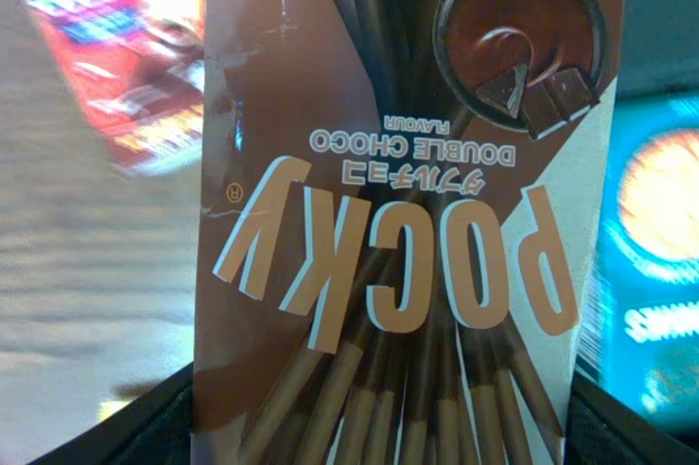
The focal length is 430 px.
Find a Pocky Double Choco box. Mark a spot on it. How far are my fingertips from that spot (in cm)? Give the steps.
Where the fingertips would meet: at (370, 380), depth ~ 9.5 cm
Pocky Double Choco box: at (410, 110), depth ~ 7.0 cm
Ahead = object depth - fingertip depth = 7.0 - 9.5 = -2.5 cm
Right of the fingertips ~ 0.7 cm
Down from the fingertips ~ -5.3 cm
Total distance = sqrt(ahead**2 + right**2 + down**2) = sqrt((-2.5)**2 + 0.7**2 + (-5.3)**2) = 5.9 cm
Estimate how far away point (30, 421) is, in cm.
22.8
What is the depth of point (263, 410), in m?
0.070
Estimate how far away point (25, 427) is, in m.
0.228
